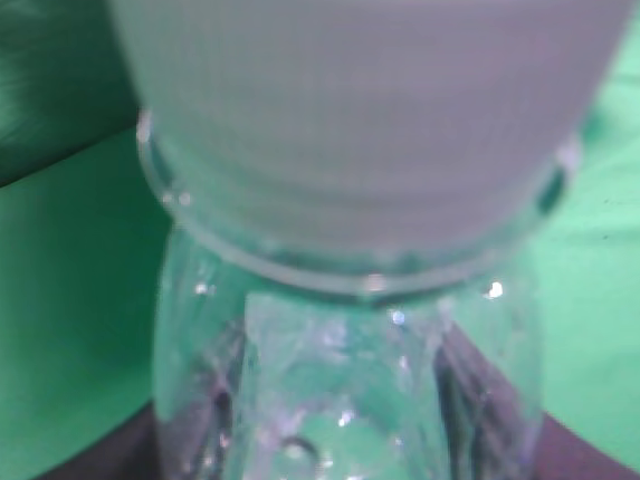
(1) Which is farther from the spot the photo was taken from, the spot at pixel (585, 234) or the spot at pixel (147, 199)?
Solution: The spot at pixel (147, 199).
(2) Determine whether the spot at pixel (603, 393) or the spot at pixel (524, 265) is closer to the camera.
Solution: The spot at pixel (603, 393).
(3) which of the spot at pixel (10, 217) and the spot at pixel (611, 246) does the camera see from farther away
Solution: The spot at pixel (10, 217).
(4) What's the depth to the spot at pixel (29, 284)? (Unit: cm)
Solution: Approximately 52 centimetres.
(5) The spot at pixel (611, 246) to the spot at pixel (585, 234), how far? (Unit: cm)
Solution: Approximately 2 centimetres.
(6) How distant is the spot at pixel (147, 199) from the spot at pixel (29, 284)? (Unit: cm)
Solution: Approximately 13 centimetres.
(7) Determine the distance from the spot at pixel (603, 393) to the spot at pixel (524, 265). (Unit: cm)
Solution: Approximately 12 centimetres.
